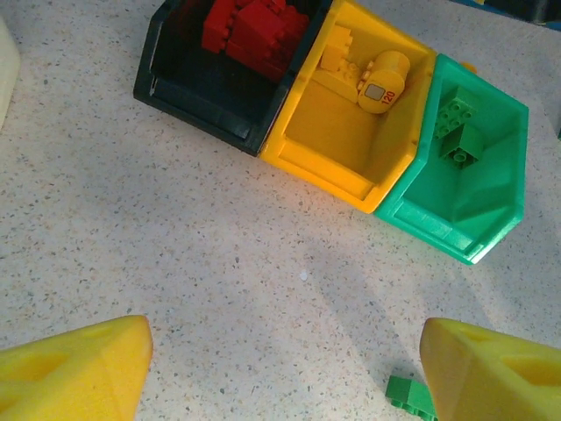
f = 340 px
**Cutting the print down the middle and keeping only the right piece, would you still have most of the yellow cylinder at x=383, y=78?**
Yes.

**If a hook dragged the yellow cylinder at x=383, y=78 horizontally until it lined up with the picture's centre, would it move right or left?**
Left.

